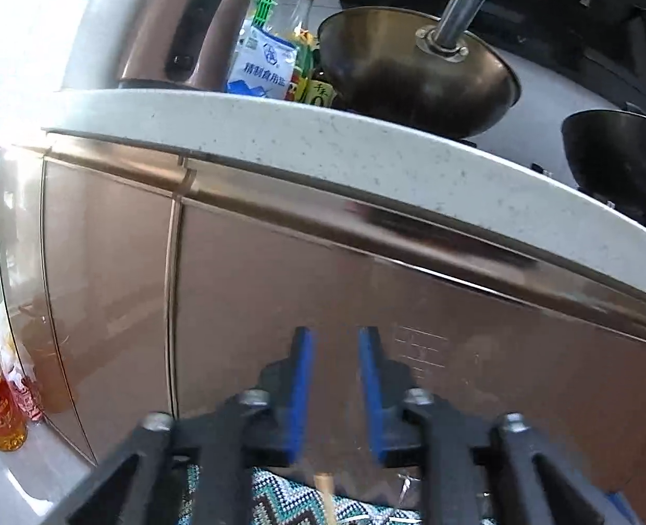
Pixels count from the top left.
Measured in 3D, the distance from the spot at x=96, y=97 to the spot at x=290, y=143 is 22 cm.
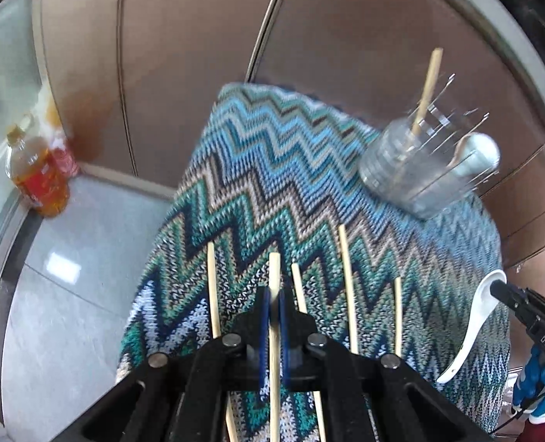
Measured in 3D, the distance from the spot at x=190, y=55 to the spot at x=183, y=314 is 37 cm.
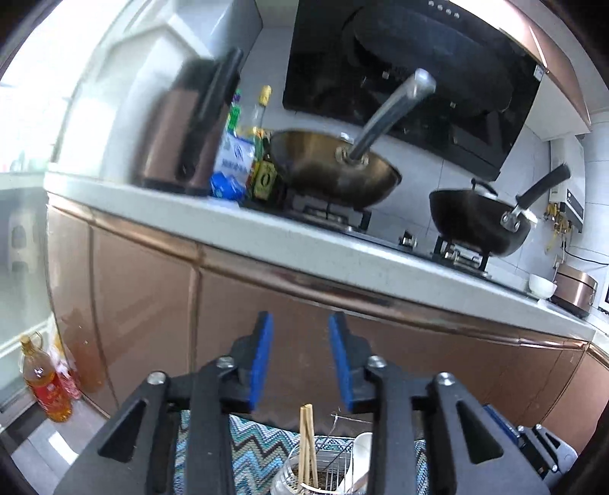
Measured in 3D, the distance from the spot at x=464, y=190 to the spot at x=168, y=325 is 64 cm.
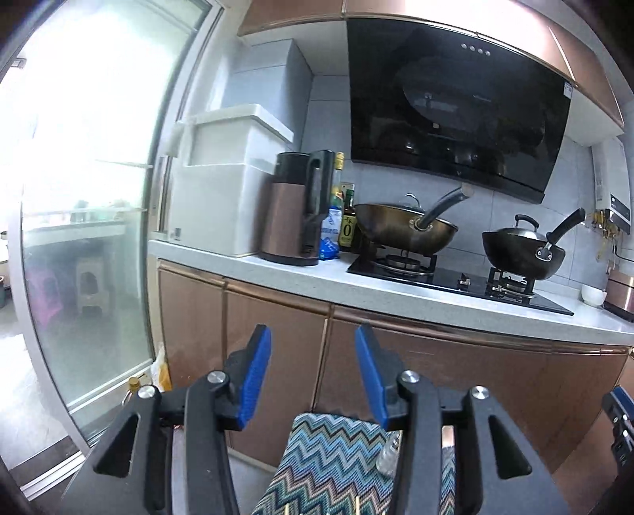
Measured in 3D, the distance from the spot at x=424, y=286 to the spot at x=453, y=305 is 12 cm.
